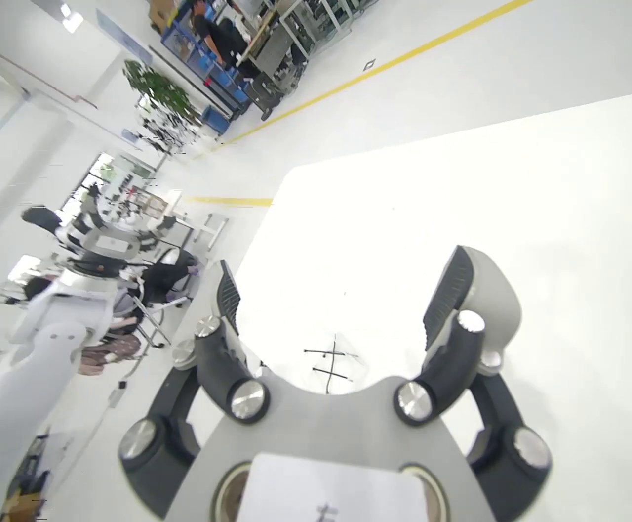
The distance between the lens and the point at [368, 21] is 274 cm.
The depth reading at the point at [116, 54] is 470 cm.
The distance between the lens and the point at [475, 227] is 35 cm.
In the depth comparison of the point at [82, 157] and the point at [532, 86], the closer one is the point at [532, 86].
